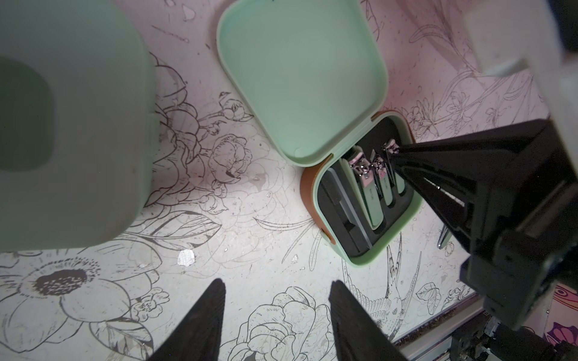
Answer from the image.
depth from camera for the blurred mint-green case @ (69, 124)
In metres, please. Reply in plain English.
The range from the camera to the blurred mint-green case @ (69, 124) is 0.09 metres.
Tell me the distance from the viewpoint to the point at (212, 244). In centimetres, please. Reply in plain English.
The point at (212, 244) appears at a camera distance of 15 centimetres.
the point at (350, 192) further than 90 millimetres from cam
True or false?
true
